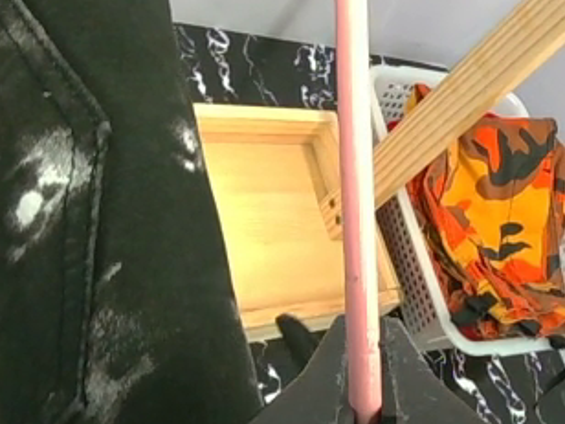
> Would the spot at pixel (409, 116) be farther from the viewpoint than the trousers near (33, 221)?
Yes
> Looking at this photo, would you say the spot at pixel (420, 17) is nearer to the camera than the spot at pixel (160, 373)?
No
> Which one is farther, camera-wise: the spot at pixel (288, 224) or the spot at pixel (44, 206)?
The spot at pixel (288, 224)
